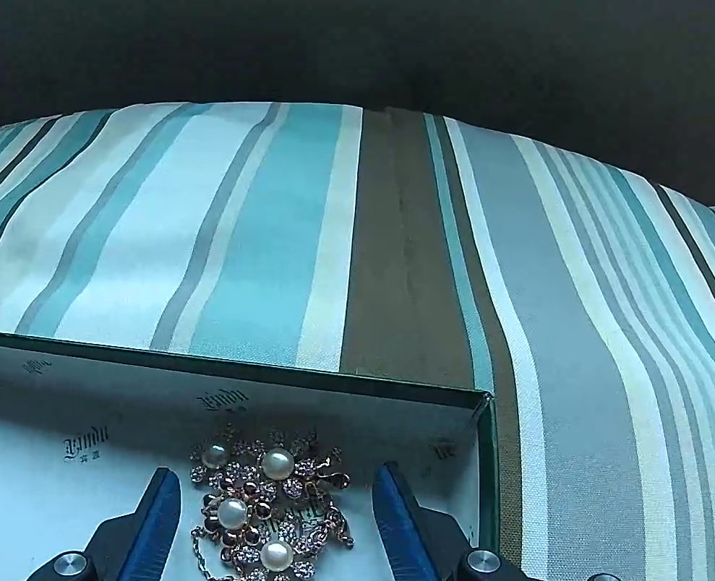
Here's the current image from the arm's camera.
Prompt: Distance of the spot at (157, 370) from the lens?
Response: Approx. 11.9 centimeters

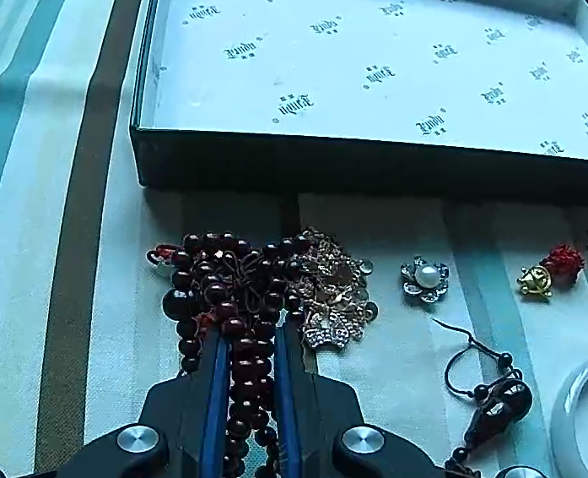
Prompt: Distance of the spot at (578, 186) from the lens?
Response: Approx. 23.6 centimeters

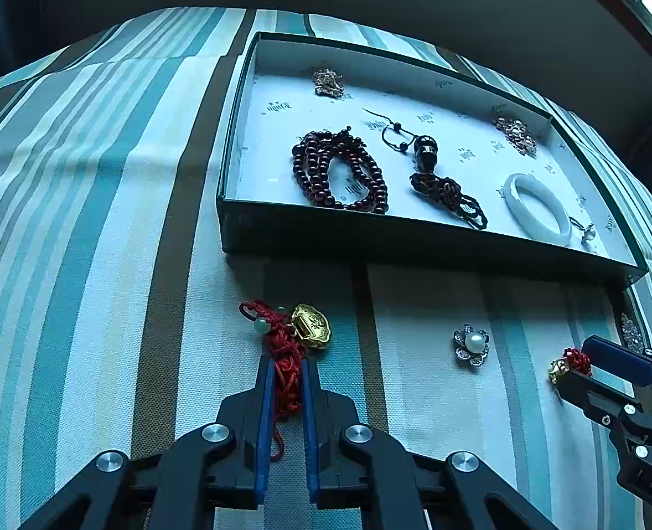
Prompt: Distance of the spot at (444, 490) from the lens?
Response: Approx. 6.3 centimeters

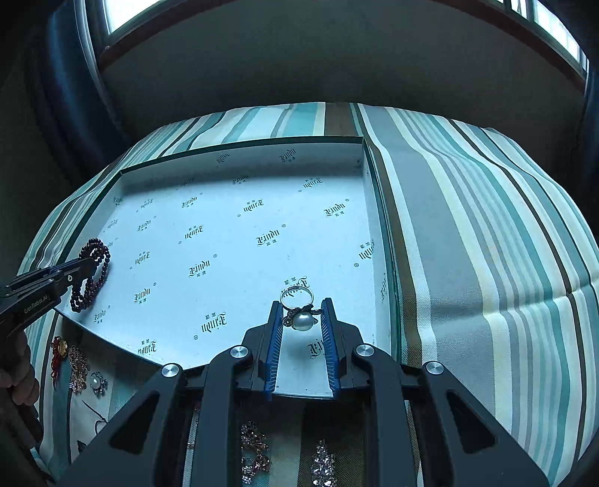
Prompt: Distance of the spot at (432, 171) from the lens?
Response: Approx. 21.7 centimeters

